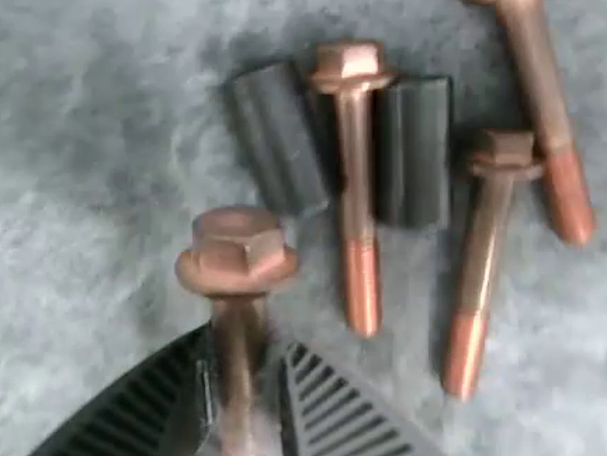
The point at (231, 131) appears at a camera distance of 149 millimeters.
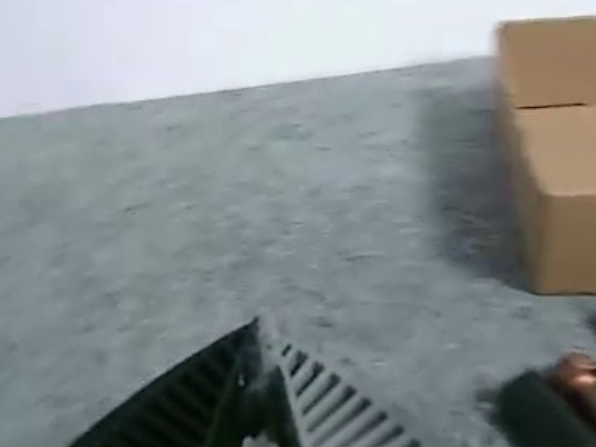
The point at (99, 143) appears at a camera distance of 405 millimeters.
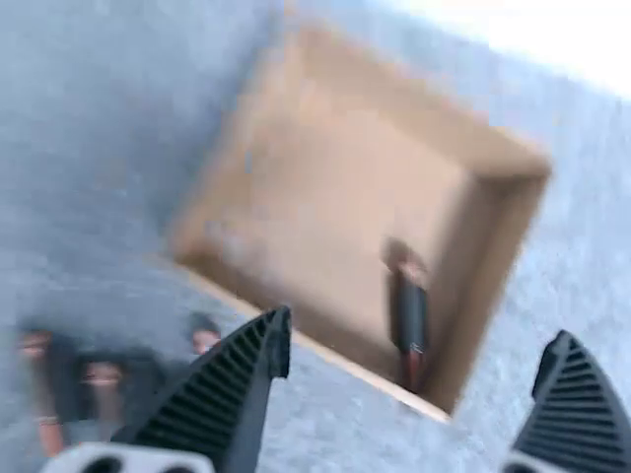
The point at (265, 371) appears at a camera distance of 105 millimeters.
